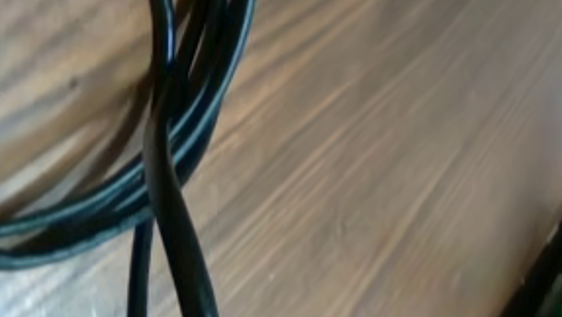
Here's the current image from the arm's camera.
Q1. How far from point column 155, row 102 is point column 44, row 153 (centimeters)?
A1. 3.2 centimeters

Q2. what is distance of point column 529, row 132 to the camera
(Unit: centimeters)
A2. 41.8 centimeters

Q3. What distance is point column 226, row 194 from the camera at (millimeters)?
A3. 201 millimeters

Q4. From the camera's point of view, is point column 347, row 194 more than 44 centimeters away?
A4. no

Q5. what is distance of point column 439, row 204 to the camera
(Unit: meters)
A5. 0.338 meters

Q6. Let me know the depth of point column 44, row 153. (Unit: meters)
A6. 0.145 meters

